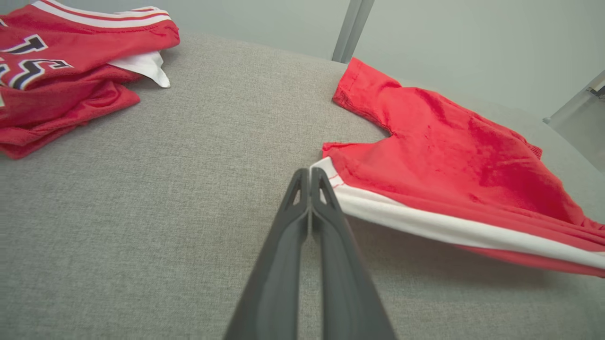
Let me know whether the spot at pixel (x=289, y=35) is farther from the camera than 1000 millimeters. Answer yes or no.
no
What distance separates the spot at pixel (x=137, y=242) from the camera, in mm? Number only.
157
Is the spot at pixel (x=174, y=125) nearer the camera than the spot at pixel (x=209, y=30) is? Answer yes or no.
yes
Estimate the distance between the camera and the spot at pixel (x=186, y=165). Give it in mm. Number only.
200
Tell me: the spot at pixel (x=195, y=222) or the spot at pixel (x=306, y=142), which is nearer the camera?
spot at pixel (x=195, y=222)
